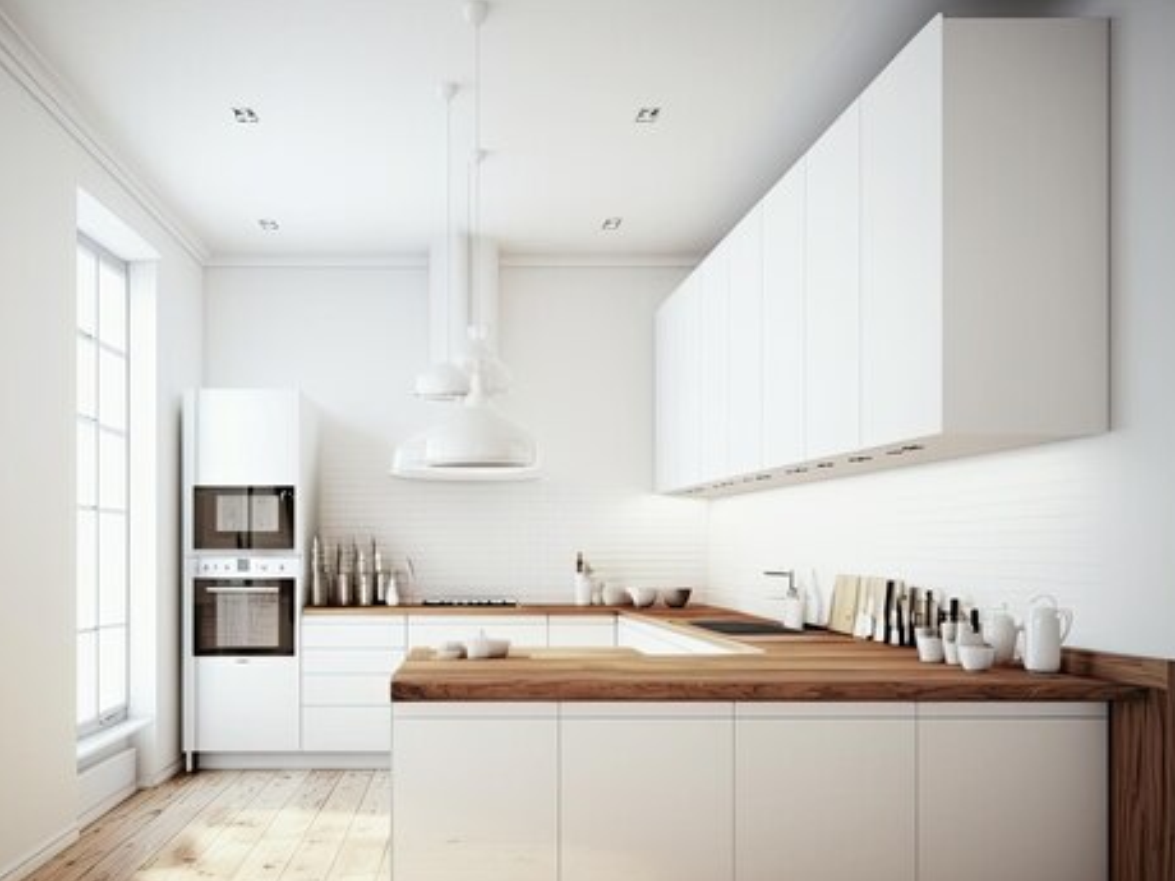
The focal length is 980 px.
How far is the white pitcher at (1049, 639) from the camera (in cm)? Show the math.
Endpoints: (1050, 597), (1032, 672)
True size ≈ 22.2 cm
Apparent size = √((1050 - 1032)² + (672 - 597)²) = 77 px
Depth = focal length × true size / apparent size = 980 × 22.2 / 77 = 282.5 cm
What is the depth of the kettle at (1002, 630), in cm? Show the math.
Endpoints: (998, 605), (1003, 663)
True size ≈ 17.6 cm
Apparent size = √((1003 - 998)² + (663 - 605)²) = 58 px
Depth = focal length × true size / apparent size = 980 × 17.6 / 58 = 297.4 cm
